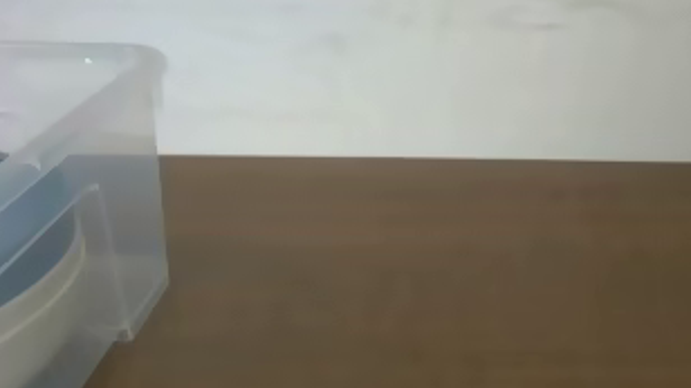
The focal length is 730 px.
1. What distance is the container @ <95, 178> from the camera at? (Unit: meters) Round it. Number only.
0.36
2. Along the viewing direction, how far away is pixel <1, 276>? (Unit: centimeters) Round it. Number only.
29
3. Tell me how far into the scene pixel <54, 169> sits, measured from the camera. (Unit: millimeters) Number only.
314
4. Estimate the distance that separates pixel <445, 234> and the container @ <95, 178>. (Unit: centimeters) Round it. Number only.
24
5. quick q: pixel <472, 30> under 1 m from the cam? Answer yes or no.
yes
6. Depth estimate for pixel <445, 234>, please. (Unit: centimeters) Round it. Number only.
50
